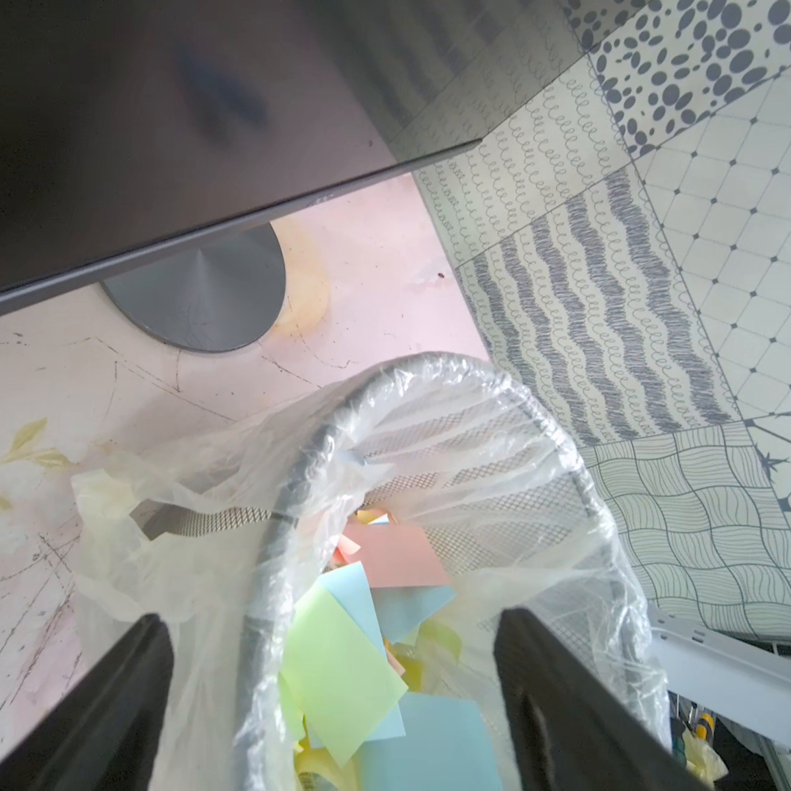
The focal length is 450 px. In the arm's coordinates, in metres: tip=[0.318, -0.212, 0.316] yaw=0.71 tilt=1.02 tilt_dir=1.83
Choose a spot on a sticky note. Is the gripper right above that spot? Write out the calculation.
Sticky note: pixel (442, 756)
Going straight down, the gripper lands at: (268, 627)
Offset right in the picture ≈ 0.143 m
Offset up in the picture ≈ -0.065 m
Picture right, in the arm's axes = (cos(yaw), sin(yaw)) = (cos(0.71), sin(0.71)) = (0.758, 0.652)
Picture up, in the arm's axes = (-sin(yaw), cos(yaw)) = (-0.652, 0.758)
Move = offset right * picture right + offset up * picture up = 0.143 * (0.758, 0.652) + (-0.065) * (-0.652, 0.758) = (0.151, 0.044) m
New position = tip + move = (0.318, -0.212) + (0.151, 0.044) = (0.469, -0.168) m
Distance to move = sqrt(0.151^2 + 0.044^2) = 0.157 m
Lined up (within 0.02 m)? 0.157 >= 0.02, so no
